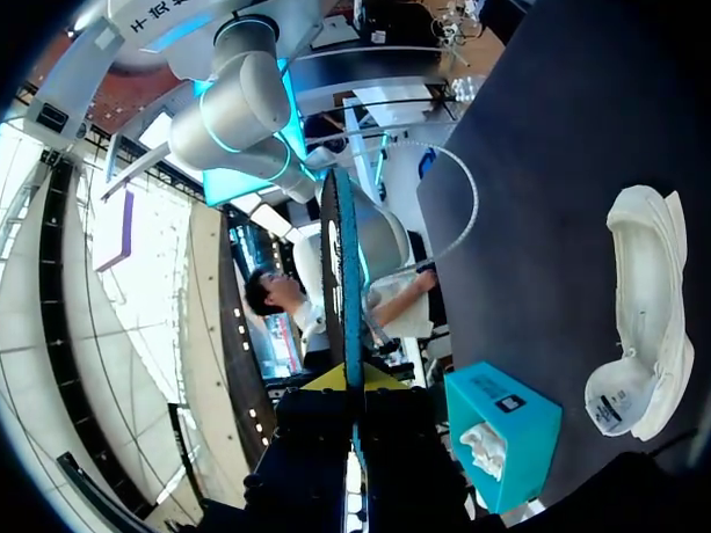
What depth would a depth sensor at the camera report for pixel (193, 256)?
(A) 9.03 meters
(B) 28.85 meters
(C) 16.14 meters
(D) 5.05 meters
(D) 5.05 meters
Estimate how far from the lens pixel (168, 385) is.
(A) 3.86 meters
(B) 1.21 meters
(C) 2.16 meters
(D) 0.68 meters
(A) 3.86 meters
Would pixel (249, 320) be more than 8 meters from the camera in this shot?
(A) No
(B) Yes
(A) No
